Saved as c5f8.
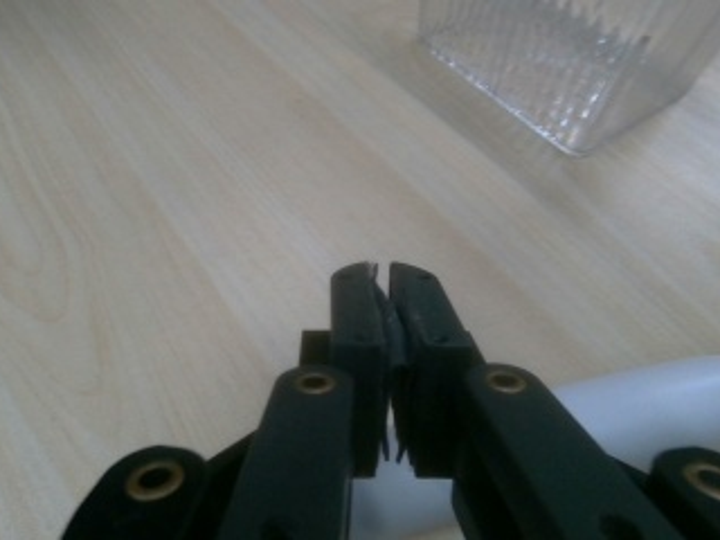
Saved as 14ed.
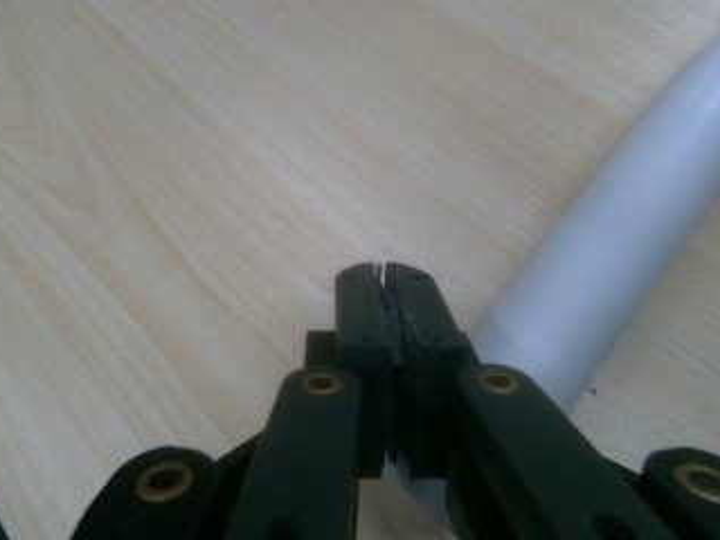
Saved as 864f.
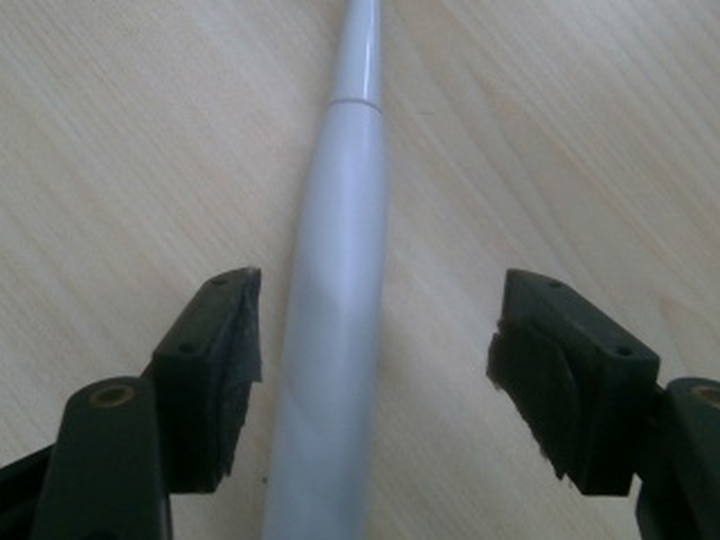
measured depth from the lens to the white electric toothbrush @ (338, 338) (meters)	0.128
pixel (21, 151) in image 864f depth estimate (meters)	0.134
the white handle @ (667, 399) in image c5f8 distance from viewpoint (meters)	0.111
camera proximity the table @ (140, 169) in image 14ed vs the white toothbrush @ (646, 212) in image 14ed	white toothbrush
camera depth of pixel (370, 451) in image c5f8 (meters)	0.077
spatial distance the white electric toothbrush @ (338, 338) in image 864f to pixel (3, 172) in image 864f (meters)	0.106
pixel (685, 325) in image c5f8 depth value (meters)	0.160
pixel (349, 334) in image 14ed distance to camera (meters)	0.080
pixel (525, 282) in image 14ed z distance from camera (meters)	0.118
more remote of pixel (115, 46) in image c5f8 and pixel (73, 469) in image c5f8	pixel (115, 46) in image c5f8
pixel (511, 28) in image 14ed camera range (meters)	0.161
